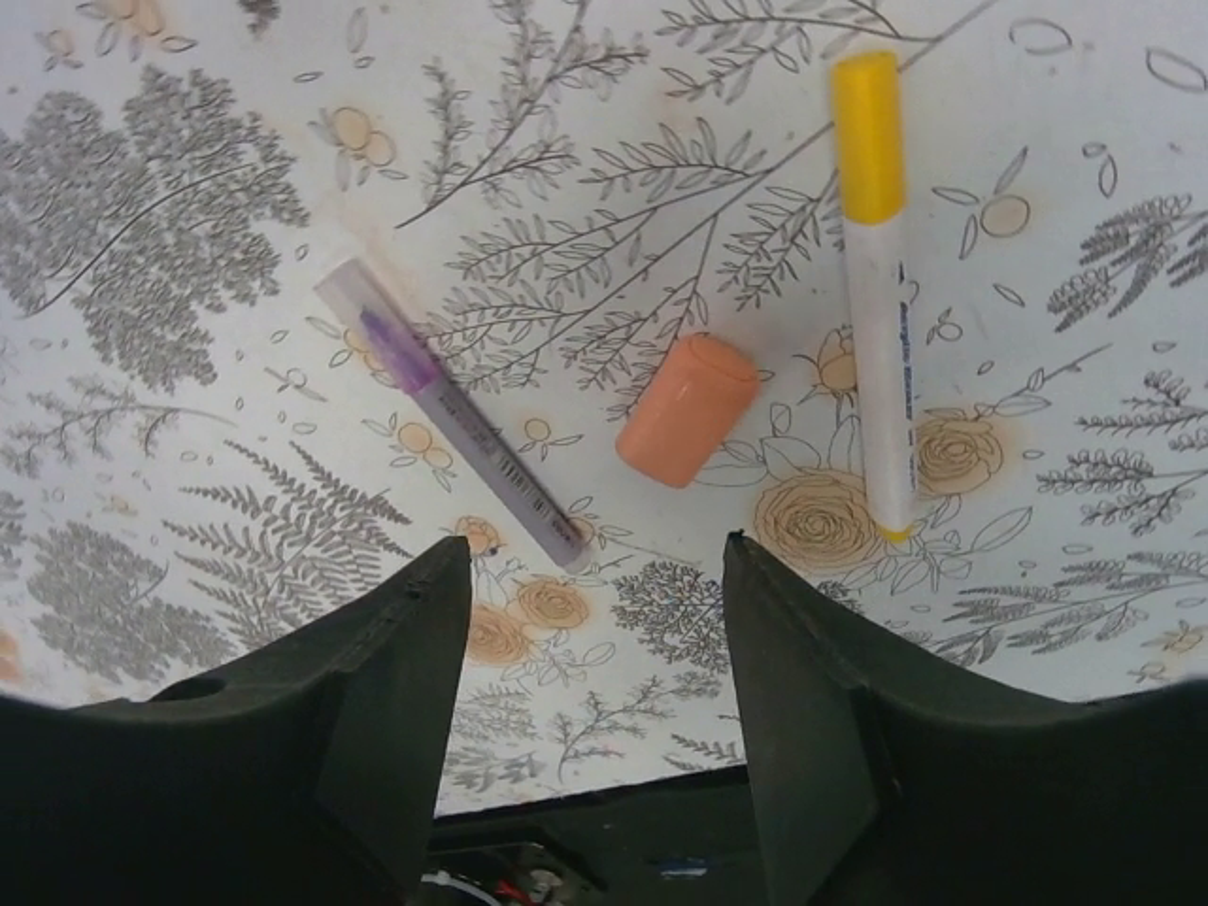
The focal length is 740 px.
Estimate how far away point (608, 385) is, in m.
0.21
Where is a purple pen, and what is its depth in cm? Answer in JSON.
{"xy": [353, 293], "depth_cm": 19.8}
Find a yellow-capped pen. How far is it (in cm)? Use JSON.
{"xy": [861, 80], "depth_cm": 13.9}
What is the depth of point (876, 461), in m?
0.19
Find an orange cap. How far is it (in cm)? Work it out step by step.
Location: (706, 382)
Opposite edges: (650, 476), (728, 346)
Size in the image = √((728 - 650)² + (476 - 346)²) = 152 px
Physical size ≈ 4.0 cm
Depth = focal length × physical size / size in the image = 740 × 4.0 / 152 = 19.5 cm
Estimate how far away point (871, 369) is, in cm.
17.6
